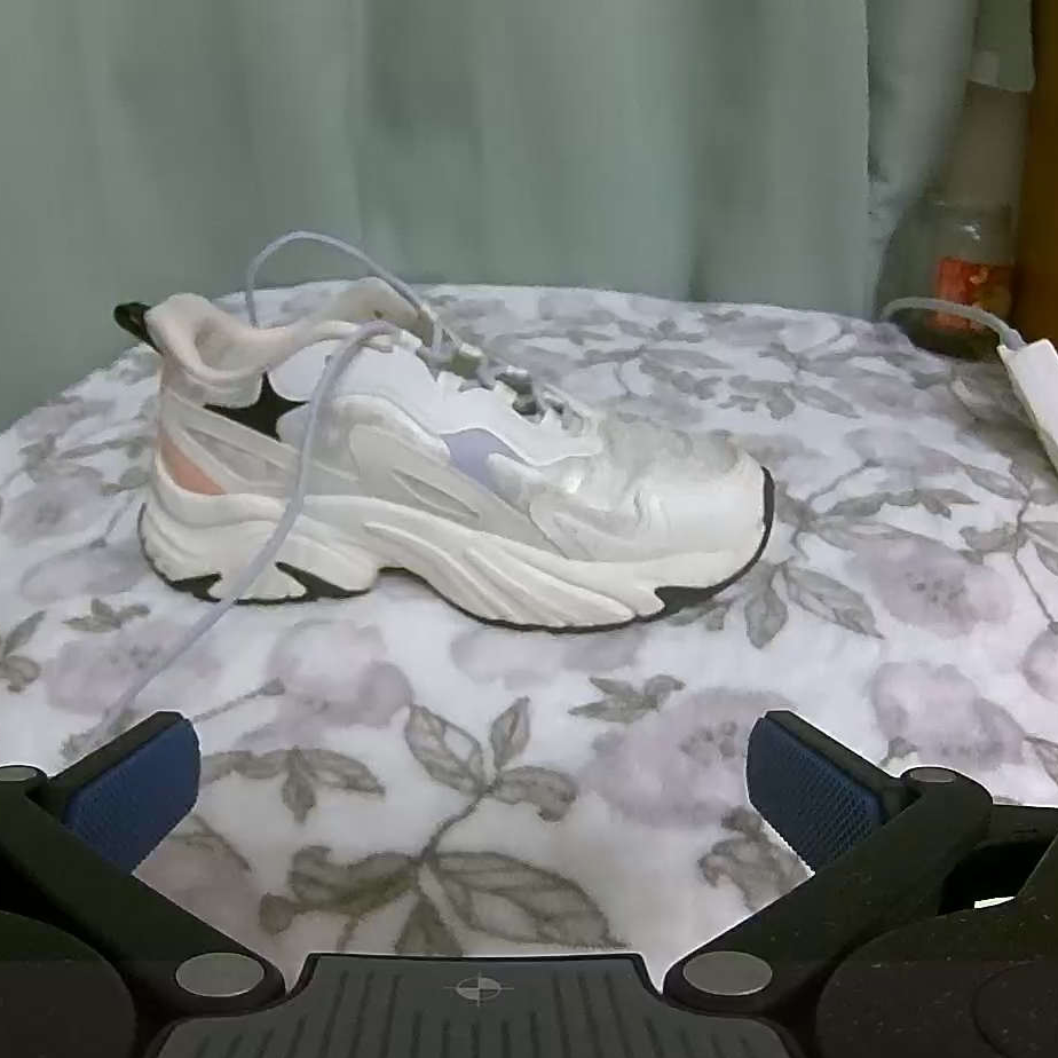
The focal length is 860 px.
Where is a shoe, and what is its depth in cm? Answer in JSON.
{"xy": [541, 510], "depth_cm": 29.3}
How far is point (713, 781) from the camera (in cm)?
24.4
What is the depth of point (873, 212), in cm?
53.6
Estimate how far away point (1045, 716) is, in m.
0.247
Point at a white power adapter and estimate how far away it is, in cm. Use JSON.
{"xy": [1043, 385], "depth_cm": 36.8}
